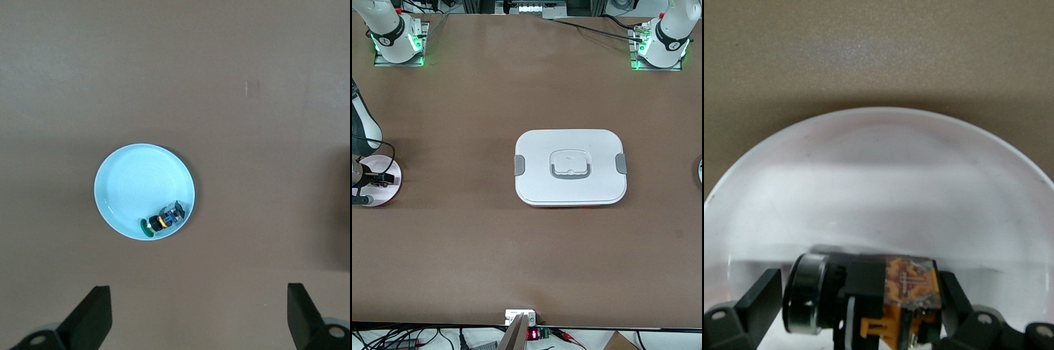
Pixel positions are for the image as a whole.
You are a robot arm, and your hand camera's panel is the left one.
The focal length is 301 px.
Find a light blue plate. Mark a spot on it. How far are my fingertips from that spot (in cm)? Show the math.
Where the fingertips would meet: at (201, 290), depth ≈ 16.4 cm
Light blue plate: at (137, 182), depth ≈ 57.0 cm
Forward = object depth − fingertip depth = 57.0 − 16.4 = 40.6 cm
Right of the fingertips ≈ -14.8 cm
Down from the fingertips ≈ -5.2 cm
Distance = √(forward² + right² + down²) = √(40.6² + (-14.8)² + (-5.2)²) = 43.5 cm
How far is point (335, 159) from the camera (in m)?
0.56
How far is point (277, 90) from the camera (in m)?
0.53
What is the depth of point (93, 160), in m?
0.56
